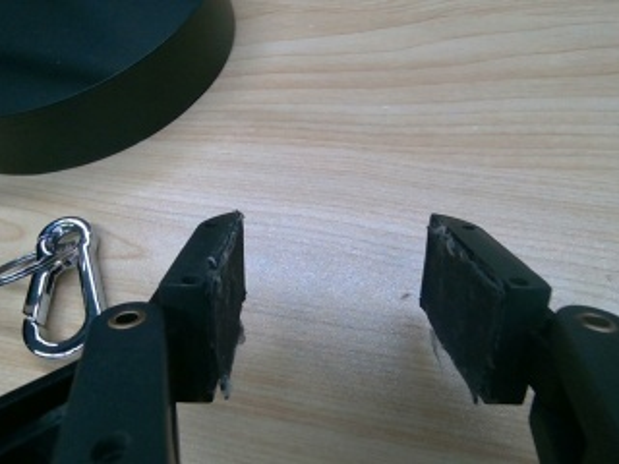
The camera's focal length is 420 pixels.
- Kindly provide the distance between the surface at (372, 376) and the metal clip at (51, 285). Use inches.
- roughly 4.0 inches
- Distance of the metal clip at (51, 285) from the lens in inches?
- roughly 5.2 inches
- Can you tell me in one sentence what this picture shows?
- An open black gripper is held above a light wood-grain surface, with a silver carabiner on a ring at the left and part of a dark round object in the upper left corner.
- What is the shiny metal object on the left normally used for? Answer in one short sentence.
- It is normally used for clipping things together, such as hooking keys onto a bag or belt loop.
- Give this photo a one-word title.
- Carabiner
